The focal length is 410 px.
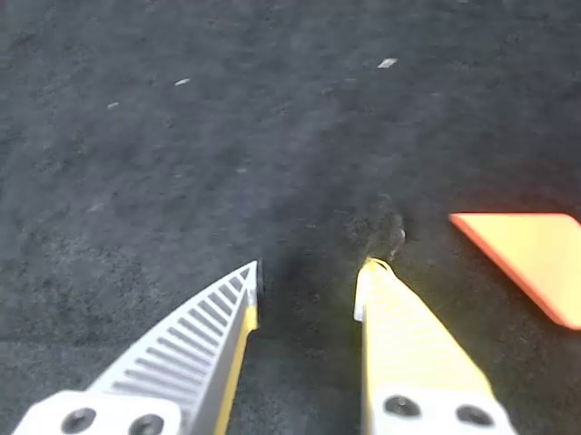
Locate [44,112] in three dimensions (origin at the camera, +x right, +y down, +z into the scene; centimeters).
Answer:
(-7.7, -3.2, 13.5)

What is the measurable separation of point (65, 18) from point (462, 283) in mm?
155

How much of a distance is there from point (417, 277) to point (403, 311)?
3.4 cm

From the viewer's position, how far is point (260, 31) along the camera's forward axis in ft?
0.438

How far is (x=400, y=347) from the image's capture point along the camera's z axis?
9.1cm

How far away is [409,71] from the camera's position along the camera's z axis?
133 millimetres

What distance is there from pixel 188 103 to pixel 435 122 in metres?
0.080

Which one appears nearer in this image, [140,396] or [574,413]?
[140,396]

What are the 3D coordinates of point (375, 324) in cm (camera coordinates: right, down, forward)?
(2.3, 2.7, 10.0)

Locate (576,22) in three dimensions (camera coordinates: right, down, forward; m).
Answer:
(0.095, -0.061, 0.132)

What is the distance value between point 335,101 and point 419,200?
4.2cm

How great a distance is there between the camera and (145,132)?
0.135 meters

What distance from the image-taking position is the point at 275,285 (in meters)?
0.135

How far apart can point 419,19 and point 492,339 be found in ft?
0.347

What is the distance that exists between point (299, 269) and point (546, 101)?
0.314 feet

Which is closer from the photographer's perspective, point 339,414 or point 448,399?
point 448,399

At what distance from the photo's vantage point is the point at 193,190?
135mm

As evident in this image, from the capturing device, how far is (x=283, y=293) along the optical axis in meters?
0.135

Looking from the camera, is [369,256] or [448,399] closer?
[448,399]

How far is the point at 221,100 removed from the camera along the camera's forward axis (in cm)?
13.4

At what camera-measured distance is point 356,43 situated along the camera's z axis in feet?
0.437
